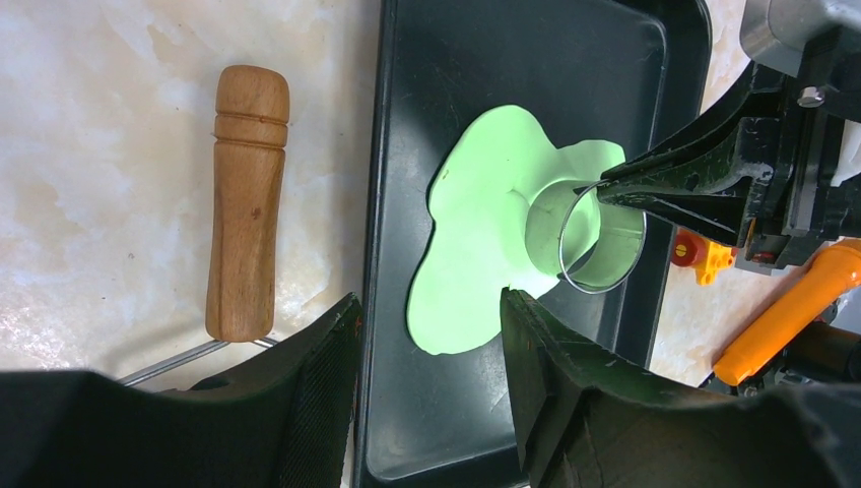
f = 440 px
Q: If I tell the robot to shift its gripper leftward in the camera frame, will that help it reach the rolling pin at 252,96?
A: yes
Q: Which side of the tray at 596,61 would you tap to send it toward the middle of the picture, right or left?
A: right
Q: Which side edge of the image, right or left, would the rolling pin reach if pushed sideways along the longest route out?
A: right
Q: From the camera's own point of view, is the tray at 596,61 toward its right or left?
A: right
